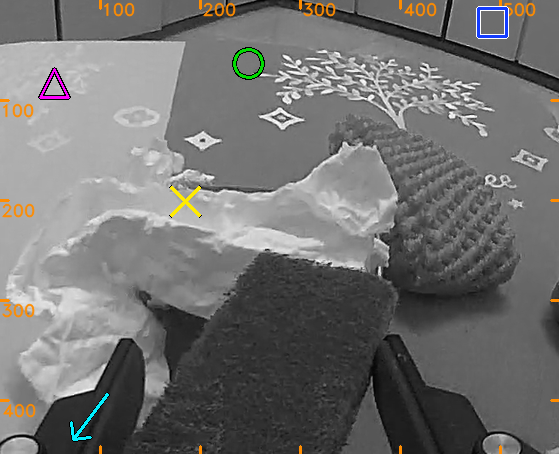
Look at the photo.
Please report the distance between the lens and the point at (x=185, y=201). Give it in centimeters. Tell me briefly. Approximately 17.0 centimeters.
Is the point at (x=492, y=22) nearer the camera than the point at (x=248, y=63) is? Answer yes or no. No.
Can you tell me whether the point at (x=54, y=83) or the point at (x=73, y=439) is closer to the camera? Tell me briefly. The point at (x=73, y=439), by the look of it.
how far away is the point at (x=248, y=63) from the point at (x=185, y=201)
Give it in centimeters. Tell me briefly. Looks like 31.2 centimeters.
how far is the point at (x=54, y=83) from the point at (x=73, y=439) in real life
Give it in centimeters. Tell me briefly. roughly 39.2 centimeters
